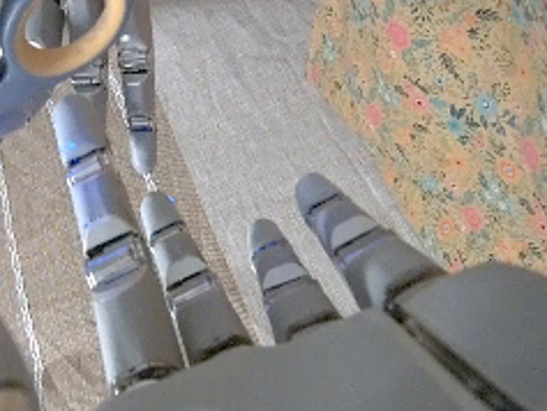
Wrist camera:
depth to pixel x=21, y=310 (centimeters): 61.8
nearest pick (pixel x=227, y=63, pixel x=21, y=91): pixel x=21, y=91
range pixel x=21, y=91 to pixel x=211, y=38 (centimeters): 59.4
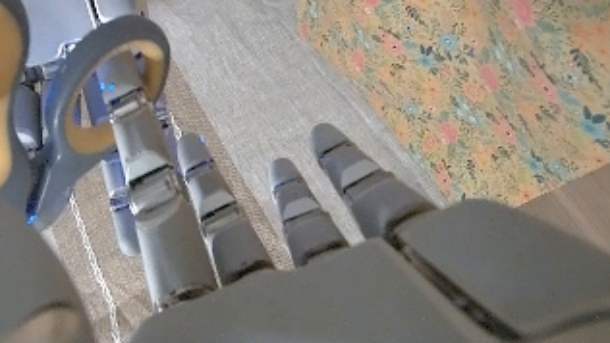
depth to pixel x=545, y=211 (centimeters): 44.2
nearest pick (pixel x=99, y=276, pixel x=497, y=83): pixel x=497, y=83
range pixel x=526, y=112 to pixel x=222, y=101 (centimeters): 43.2
